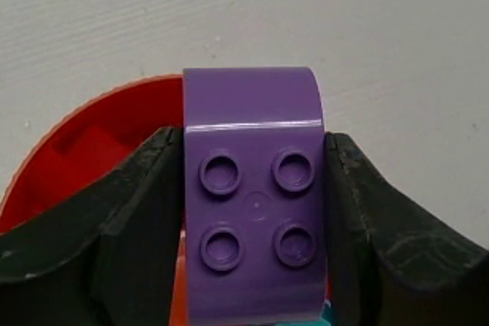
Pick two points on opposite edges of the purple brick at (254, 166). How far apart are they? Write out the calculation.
Real size ≈ 5.9 cm
Edge pixels: (253, 68), (256, 323)
Size in pixels = √((256 − 253)² + (323 − 68)²) = 255 px
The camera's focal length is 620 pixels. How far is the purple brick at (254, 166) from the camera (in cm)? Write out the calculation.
Depth = focal length × real size / size in pixels = 620 × 5.9 / 255 = 14.3 cm
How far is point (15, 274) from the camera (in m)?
0.065
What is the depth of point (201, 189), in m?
0.137
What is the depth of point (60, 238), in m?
0.083
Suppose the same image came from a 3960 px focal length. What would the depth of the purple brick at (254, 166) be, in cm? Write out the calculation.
Depth = focal length × real size / size in pixels = 3960 × 5.9 / 255 = 91.6 cm
